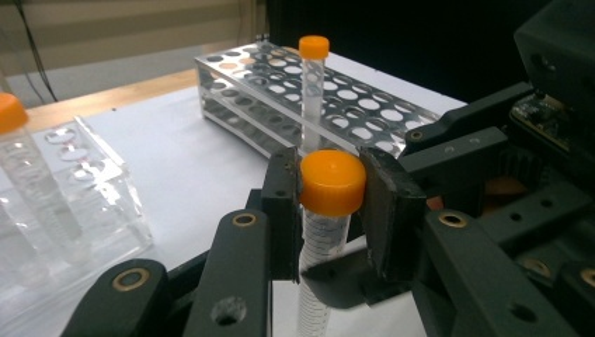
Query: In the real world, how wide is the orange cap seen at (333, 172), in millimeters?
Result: 19
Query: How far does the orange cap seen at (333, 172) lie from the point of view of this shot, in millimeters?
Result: 94
